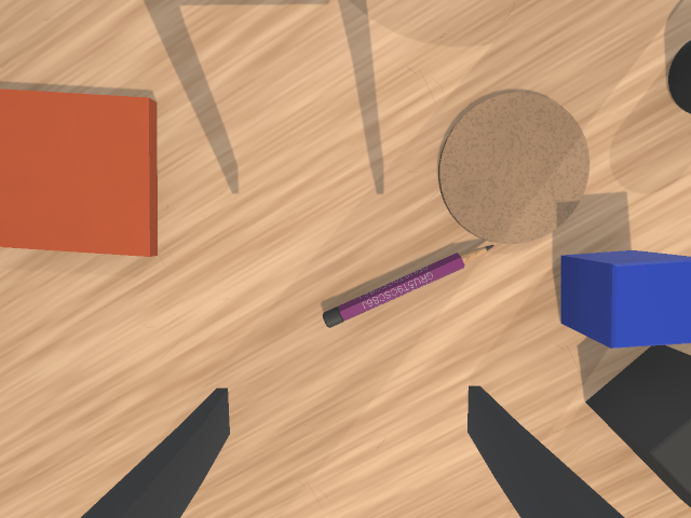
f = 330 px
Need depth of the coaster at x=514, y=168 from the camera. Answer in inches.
~8.0 inches.
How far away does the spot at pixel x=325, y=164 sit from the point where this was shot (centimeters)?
~20.8 centimeters.
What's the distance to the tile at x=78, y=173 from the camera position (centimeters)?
~20.4 centimeters.
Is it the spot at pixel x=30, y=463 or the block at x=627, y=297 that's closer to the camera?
The block at x=627, y=297.
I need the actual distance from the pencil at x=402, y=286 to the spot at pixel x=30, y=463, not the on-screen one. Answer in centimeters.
~28.9 centimeters.
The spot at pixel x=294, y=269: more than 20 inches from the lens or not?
No.
